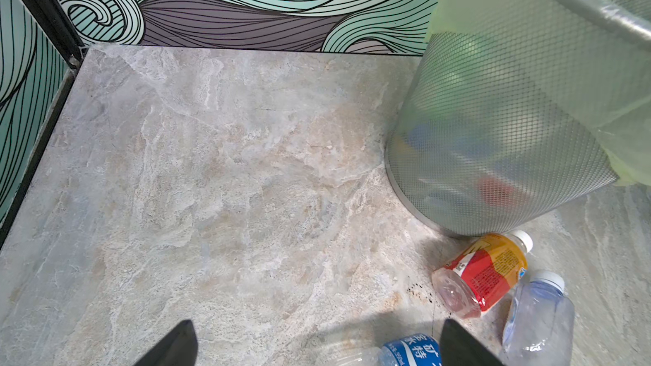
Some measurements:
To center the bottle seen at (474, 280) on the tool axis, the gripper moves 16.8 centimetres to the right and 14.9 centimetres down.
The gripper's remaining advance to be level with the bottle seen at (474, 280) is 15.5 centimetres.
